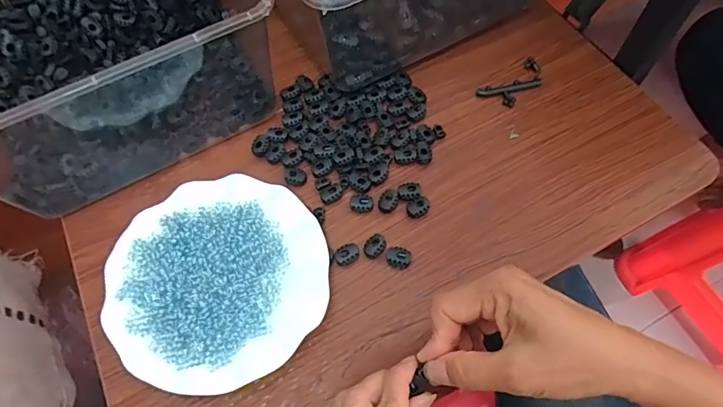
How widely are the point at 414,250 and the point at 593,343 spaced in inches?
6.99

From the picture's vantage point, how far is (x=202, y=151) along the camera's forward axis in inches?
18.86

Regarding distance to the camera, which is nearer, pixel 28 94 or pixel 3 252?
pixel 28 94

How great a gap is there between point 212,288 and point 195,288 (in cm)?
1.4

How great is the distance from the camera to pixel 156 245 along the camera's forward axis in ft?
1.309

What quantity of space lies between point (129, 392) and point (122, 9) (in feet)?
1.224

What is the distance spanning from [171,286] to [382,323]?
18.0 cm

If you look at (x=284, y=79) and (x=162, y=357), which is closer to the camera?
(x=162, y=357)

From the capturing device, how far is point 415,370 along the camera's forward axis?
0.296 meters

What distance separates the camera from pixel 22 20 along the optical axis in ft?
1.508

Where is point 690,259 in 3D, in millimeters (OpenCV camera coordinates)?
(535, 91, 744)

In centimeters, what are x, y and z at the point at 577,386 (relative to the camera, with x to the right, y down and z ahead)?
(12.0, 10.2, 25.5)

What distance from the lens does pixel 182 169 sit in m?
0.473

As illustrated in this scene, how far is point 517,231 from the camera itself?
409mm

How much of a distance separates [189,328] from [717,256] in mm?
771

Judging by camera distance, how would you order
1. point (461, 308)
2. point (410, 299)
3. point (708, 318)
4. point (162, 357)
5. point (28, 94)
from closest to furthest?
point (461, 308) → point (162, 357) → point (410, 299) → point (28, 94) → point (708, 318)

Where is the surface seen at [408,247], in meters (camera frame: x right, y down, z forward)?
(0.043, 0.039, 0.412)

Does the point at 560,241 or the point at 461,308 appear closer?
the point at 461,308

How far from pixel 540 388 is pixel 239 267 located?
0.815 feet

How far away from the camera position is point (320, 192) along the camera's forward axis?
44.0 centimetres

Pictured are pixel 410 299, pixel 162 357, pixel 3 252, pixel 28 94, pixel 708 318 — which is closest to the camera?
pixel 162 357

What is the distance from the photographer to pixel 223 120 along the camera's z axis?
1.556ft

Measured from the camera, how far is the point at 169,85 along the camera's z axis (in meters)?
0.477
